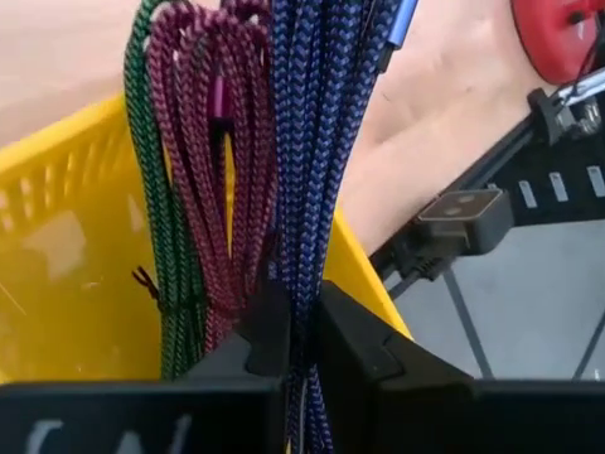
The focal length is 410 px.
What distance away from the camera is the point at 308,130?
3.35 inches

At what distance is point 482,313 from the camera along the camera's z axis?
182.9 centimetres

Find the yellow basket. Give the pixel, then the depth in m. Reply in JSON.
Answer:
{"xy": [23, 278], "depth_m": 0.145}

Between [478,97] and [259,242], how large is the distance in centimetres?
34.8

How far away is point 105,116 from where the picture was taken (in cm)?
10.2

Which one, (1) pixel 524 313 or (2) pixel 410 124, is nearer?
(2) pixel 410 124

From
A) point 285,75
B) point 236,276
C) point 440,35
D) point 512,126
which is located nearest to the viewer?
point 285,75

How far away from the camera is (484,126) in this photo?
383 mm

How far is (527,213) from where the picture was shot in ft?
2.26

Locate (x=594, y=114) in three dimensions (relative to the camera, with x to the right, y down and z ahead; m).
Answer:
(0.382, -0.149, 0.571)

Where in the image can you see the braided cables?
(236, 150)

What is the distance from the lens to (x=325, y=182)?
8.7 centimetres

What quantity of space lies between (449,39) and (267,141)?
0.33m

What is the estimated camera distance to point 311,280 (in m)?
0.09

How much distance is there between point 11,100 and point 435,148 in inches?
11.13

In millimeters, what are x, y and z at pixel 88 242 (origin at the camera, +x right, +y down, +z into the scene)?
(-88, 6, 161)

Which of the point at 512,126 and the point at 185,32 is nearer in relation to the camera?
the point at 185,32

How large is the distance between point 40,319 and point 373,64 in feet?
0.49

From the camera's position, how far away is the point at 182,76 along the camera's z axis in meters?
0.09
